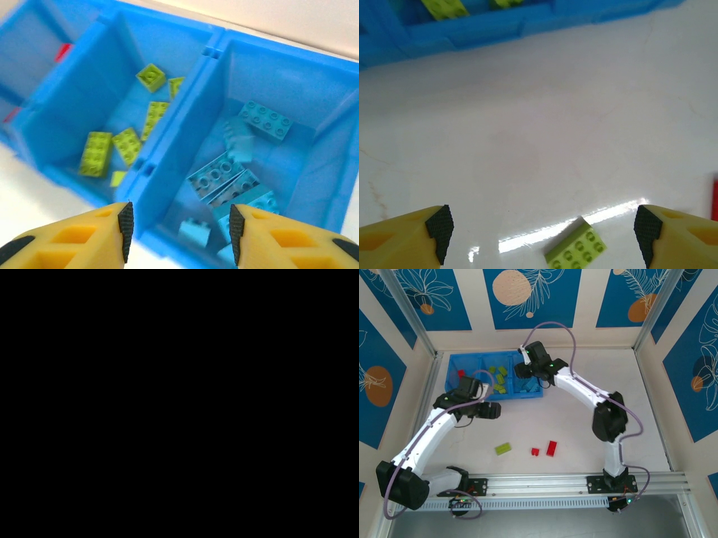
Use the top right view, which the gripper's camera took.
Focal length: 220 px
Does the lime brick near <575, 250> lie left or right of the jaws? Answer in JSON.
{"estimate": "right"}
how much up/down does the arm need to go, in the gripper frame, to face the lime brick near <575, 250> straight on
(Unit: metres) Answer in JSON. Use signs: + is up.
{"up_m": -0.149}
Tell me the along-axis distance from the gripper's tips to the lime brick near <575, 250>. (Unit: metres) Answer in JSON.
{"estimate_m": 0.093}
